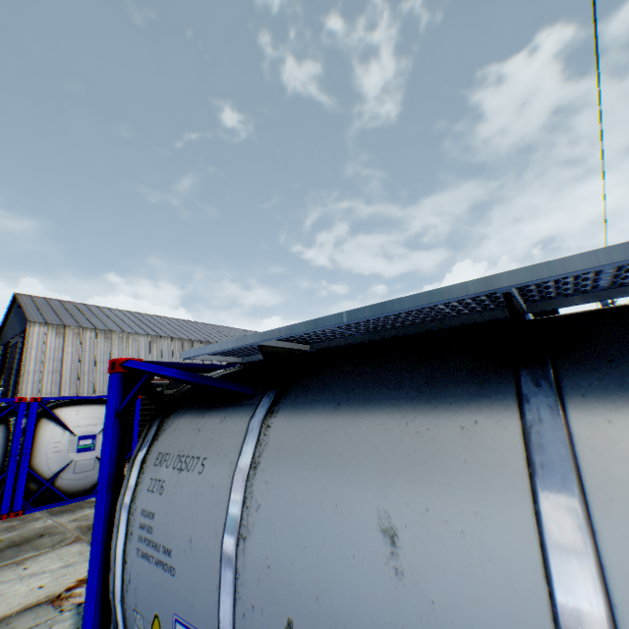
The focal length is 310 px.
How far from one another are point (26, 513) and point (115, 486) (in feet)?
29.6

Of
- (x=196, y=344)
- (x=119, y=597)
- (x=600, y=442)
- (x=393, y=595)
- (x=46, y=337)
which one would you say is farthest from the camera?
(x=196, y=344)

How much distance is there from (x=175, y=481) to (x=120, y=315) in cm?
4991

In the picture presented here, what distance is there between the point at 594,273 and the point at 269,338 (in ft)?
5.18

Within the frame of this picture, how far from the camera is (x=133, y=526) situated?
2361mm

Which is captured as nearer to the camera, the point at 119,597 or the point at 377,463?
the point at 377,463

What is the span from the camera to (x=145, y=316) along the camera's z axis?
49.0 m

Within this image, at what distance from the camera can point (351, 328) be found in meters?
1.98

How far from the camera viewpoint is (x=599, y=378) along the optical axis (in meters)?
1.12

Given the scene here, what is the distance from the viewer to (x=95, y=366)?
33.7 metres

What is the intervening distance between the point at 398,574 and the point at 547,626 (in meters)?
0.45

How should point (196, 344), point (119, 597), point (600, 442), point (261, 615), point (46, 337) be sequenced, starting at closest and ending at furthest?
point (600, 442)
point (261, 615)
point (119, 597)
point (46, 337)
point (196, 344)

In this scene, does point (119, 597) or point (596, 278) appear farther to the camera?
point (119, 597)

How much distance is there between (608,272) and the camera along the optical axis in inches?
48.3

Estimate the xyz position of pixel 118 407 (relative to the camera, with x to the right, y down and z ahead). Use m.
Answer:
(-1.79, 0.85, 2.87)

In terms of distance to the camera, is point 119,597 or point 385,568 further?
point 119,597

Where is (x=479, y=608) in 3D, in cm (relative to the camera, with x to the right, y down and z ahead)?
(52, 93, 100)

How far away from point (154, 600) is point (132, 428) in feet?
34.4

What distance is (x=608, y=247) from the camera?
3.36 ft

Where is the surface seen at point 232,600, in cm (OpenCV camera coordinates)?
(-42, 147, 161)

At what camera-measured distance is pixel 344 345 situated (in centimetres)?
239

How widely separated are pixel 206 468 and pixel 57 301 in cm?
5167

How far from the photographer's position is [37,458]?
8852mm
